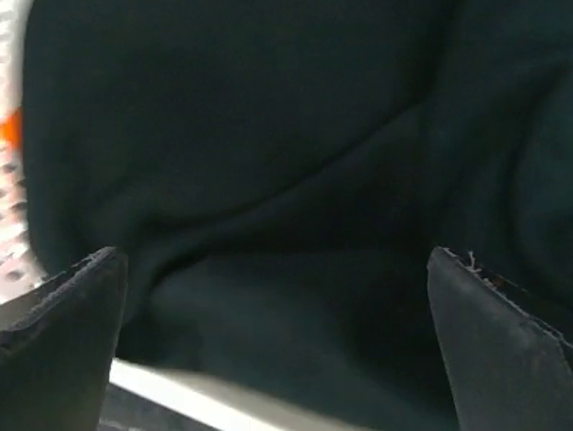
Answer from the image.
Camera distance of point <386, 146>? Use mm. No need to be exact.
186mm
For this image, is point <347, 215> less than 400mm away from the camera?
Yes
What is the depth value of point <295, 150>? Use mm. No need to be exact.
180mm
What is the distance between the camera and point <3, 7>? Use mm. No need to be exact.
261mm
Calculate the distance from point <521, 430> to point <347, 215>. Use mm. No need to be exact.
102mm
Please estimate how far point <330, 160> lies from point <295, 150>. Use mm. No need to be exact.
13mm
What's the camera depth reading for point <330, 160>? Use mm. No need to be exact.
185mm
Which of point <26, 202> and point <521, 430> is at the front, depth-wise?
Point <521, 430>
